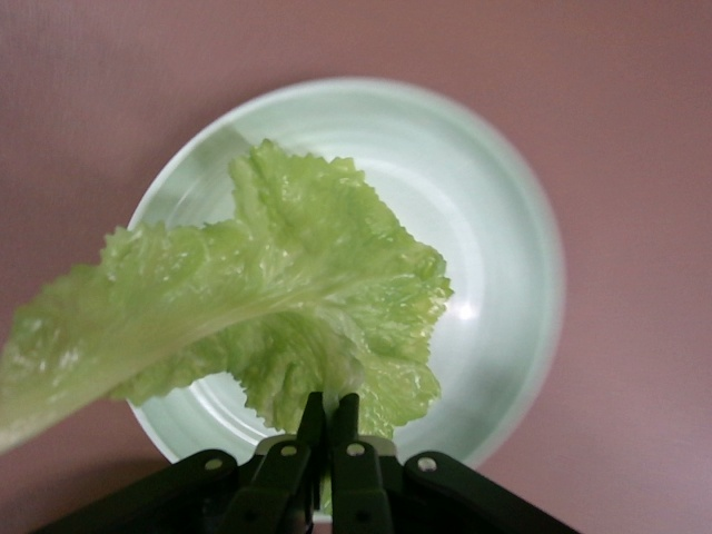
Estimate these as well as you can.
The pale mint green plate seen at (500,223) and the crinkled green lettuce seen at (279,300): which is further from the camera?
pale mint green plate
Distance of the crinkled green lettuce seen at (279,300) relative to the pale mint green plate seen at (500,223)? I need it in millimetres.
121
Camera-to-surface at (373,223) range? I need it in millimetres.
145
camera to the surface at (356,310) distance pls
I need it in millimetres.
146
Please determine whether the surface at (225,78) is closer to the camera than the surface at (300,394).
no
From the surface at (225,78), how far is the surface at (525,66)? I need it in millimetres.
145
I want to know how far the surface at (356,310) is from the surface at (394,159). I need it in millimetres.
82
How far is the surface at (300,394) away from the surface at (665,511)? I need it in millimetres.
309
